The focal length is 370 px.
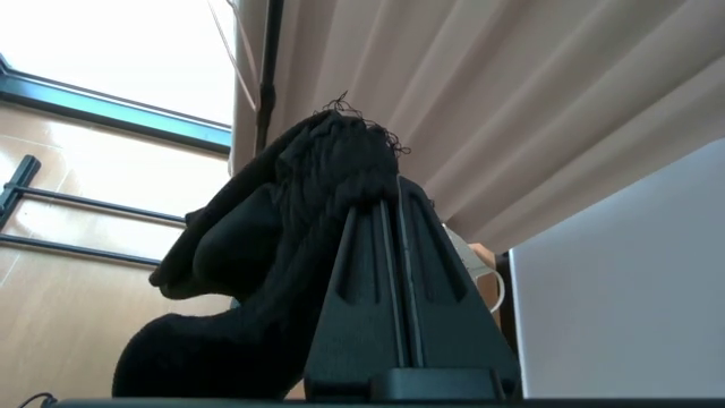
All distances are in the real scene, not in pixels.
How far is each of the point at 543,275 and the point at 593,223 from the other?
0.868ft

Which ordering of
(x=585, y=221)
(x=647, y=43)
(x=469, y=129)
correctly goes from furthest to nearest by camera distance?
(x=585, y=221) > (x=469, y=129) > (x=647, y=43)

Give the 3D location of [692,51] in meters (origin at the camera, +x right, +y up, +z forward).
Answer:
(0.535, 0.244, 0.583)

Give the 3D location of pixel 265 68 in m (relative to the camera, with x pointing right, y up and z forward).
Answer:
(-0.192, 0.272, 0.737)

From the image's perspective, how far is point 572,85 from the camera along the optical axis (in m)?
0.67

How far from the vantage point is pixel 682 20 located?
21.67 inches

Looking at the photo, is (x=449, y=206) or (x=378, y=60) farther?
(x=449, y=206)

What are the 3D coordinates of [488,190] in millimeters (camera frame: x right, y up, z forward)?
(351, 34, 1002)

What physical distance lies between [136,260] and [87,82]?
0.61 m

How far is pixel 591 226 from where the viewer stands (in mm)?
1157

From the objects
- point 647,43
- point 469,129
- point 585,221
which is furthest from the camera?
point 585,221

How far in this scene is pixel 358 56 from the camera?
721 millimetres

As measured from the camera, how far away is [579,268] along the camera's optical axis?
117.8 centimetres

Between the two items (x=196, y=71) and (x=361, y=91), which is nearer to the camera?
(x=361, y=91)

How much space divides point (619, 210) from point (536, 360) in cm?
59.1

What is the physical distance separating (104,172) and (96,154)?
0.07 meters

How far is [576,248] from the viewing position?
1204mm

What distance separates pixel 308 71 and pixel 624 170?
790mm

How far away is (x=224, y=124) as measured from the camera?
129.1 cm

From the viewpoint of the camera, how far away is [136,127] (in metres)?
1.19

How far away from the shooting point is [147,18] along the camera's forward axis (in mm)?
981

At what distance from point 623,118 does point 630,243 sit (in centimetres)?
47.7
